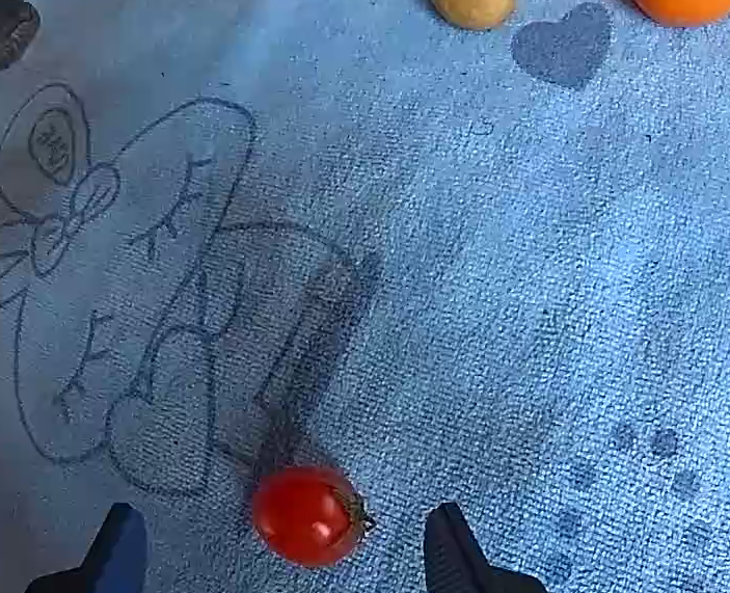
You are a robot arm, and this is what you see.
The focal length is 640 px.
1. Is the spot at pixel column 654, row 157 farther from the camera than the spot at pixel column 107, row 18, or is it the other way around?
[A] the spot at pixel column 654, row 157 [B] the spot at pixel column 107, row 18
B
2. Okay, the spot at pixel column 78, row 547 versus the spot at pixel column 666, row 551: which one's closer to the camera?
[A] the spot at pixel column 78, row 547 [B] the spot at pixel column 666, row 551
B
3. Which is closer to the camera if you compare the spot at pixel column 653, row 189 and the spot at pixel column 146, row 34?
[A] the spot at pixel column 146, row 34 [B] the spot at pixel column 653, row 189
B
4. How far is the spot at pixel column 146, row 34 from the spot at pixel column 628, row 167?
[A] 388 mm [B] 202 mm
B
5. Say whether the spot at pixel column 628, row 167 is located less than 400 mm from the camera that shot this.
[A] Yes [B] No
A
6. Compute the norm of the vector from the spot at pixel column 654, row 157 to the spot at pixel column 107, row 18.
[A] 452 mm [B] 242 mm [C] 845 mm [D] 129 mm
B
